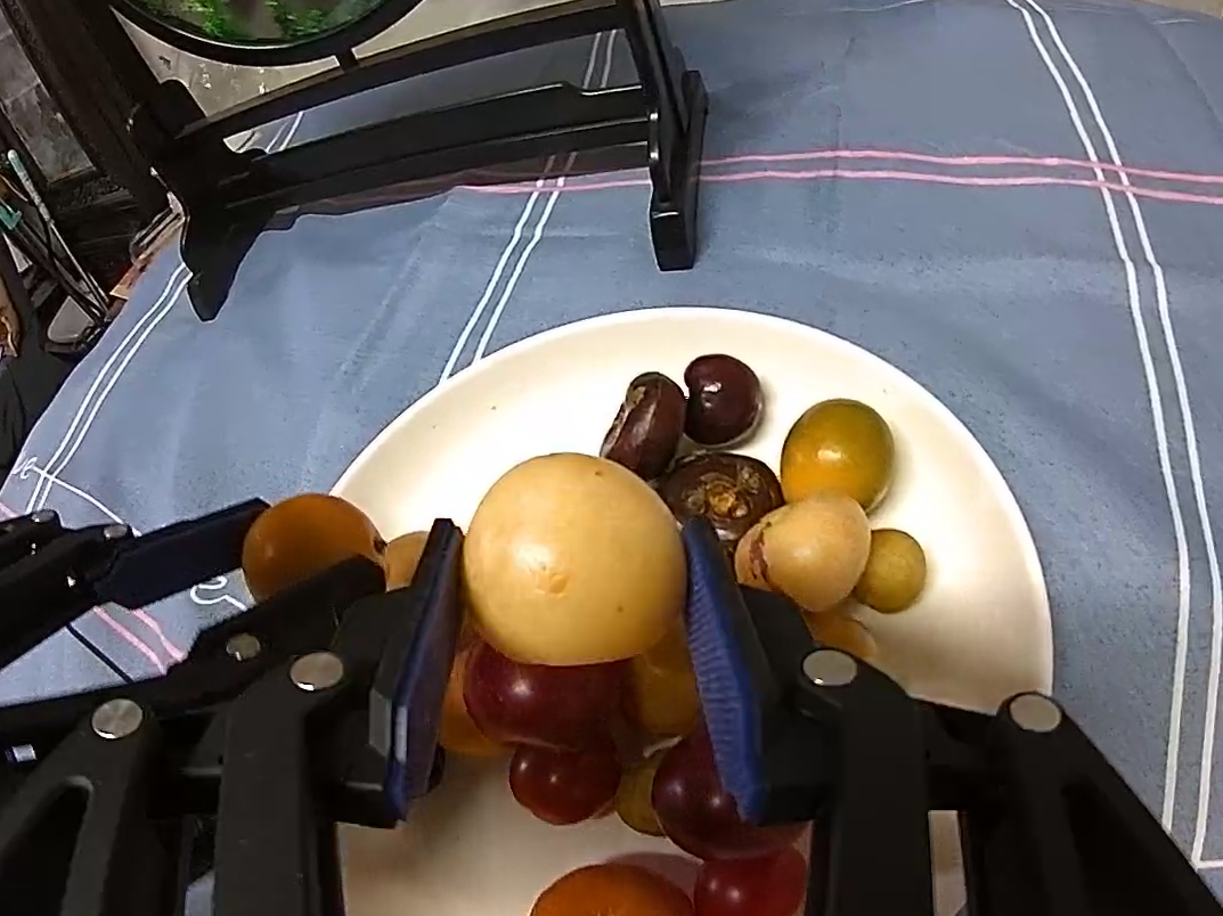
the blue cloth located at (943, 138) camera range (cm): 30.3
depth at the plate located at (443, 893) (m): 0.171
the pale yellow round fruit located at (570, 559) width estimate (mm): 37
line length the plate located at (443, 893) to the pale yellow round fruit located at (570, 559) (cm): 16.0
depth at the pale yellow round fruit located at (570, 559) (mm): 103
